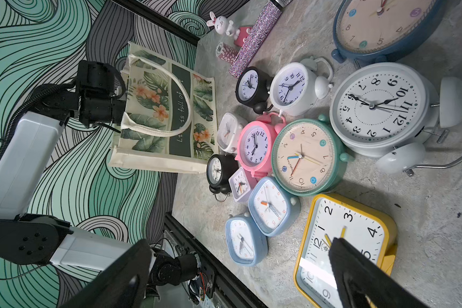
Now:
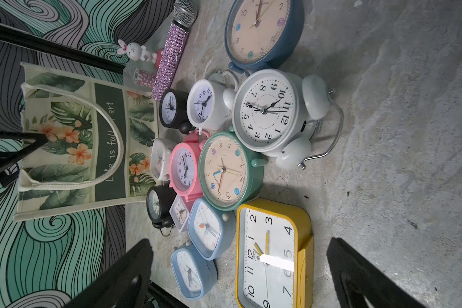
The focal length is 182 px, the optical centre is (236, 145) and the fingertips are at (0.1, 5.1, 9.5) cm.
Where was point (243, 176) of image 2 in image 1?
[326, 167]
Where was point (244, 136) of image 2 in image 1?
[339, 128]
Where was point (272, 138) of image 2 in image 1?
[376, 136]
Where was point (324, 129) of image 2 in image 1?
[445, 140]
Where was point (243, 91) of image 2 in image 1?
[350, 81]
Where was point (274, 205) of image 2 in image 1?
[355, 204]
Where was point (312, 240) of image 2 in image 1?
[396, 250]
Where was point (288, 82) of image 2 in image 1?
[419, 81]
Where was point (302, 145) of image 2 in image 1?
[418, 151]
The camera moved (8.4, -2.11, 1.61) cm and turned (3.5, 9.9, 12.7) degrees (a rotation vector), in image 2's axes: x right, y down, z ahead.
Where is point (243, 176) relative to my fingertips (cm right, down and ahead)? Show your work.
Match in image 1: (326, 167)
Lens distortion: small
Without the rotation = (326, 167) rotated by (-3.5, -9.9, -12.7) degrees = (294, 161)
Parallax in x = 294 - 243 = 51 px
Pixels from centre = 294 - 236 = 58 px
Depth = (focal length * move right - pixels from centre * move ahead) / parallax = (182 * 8.4 - 58 * 1.61) / 51 = (1528.8 - 93.38) / 51 = 1435.42 / 51 = 28.1 cm
Right of the camera ≈ 1.0 cm
Down from the camera ≈ 4.5 cm
Offset = (right, down, depth) - fingertips = (1.0, 4.5, 28.1) - (0.1, 5.1, 9.5) = (0.9, -0.6, 18.6) cm
If I closed now, would that point be between the fingertips? no
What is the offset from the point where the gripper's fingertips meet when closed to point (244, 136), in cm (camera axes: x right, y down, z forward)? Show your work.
Match in image 1: (339, 128)
Lens distortion: small
Without the rotation = (339, 128) rotated by (-3.5, -9.9, -12.7) degrees = (296, 123)
Parallax in x = 296 - 244 = 52 px
Pixels from centre = 296 - 236 = 60 px
Depth = (focal length * move right - pixels from centre * move ahead) / parallax = (182 * 8.4 - 60 * 1.61) / 52 = (1528.8 - 96.6) / 52 = 1432.2 / 52 = 27.5 cm
Right of the camera ≈ 1.1 cm
Down from the camera ≈ -1.2 cm
Offset = (right, down, depth) - fingertips = (1.1, -1.2, 27.5) - (0.1, 5.1, 9.5) = (1.0, -6.3, 18.0) cm
If I closed now, would that point be between the fingertips? no
